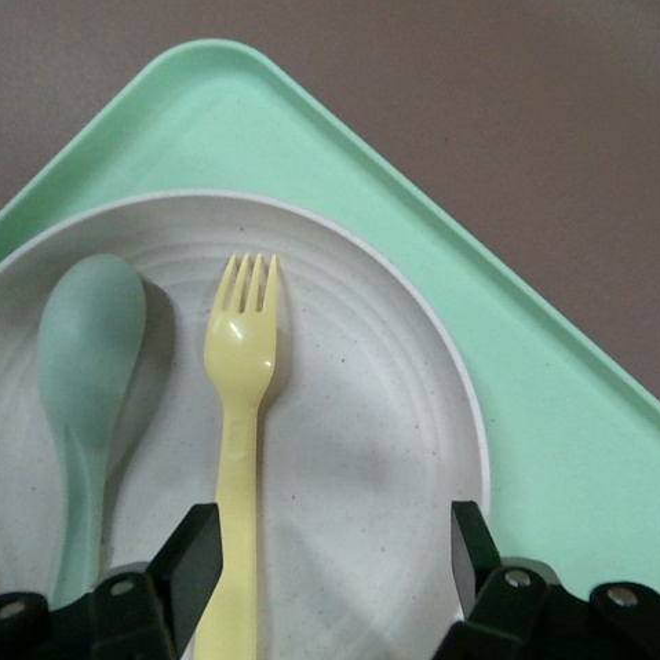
Are your fingers closer to the tray @ (608,491) or the plate @ (372,445)?
=> the plate
Are your fingers closer to the fork @ (240,332) or the spoon @ (90,332)?
=> the fork
